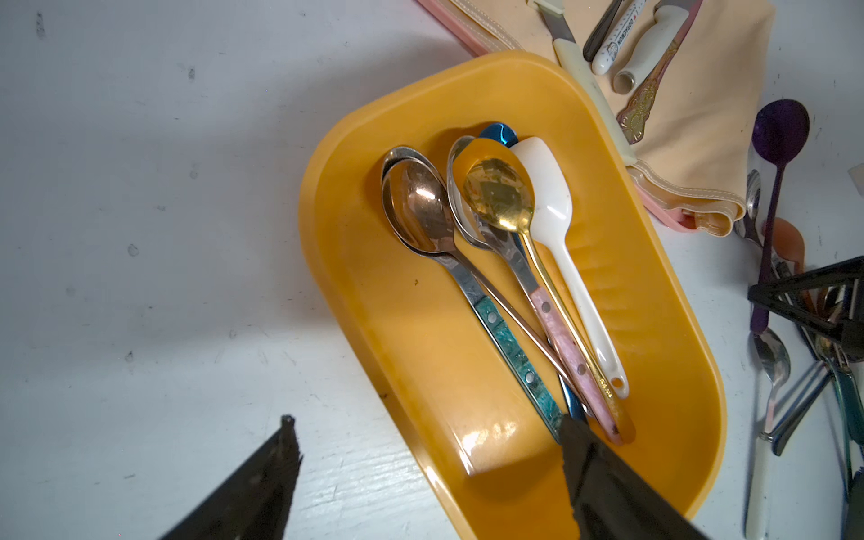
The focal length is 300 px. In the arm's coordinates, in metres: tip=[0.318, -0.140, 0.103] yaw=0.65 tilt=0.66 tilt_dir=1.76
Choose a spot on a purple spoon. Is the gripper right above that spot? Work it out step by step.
Purple spoon: pixel (780, 127)
Where the gripper would land: (404, 403)
Offset right in the image: about 0.388 m
Offset up in the image: about 0.195 m
Image right, in the arm's axes = (cos(yaw), sin(yaw)) = (cos(0.65), sin(0.65)) = (0.796, 0.605)
Image up, in the arm's axes = (-sin(yaw), cos(yaw)) = (-0.605, 0.796)
Move = offset right * image right + offset up * image up = 0.388 * (0.796, 0.605) + 0.195 * (-0.605, 0.796) = (0.191, 0.390) m
Target = tip + move = (0.318, -0.140) + (0.191, 0.390) = (0.509, 0.250) m
Length of the move = sqrt(0.191^2 + 0.390^2) = 0.434 m
Lined up (within 0.02 m)? 0.434 >= 0.02, so no
